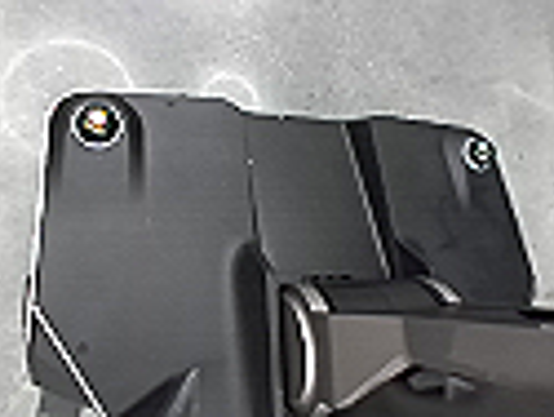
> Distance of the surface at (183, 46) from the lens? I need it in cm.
around 84.1 centimeters
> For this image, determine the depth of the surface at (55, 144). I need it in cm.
around 41.5 centimeters
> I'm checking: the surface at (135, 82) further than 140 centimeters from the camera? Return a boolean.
false
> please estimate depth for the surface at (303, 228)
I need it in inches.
around 20.5 inches
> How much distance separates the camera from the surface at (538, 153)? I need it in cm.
around 115.4 centimeters
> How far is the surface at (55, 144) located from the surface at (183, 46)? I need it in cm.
around 50.8 centimeters
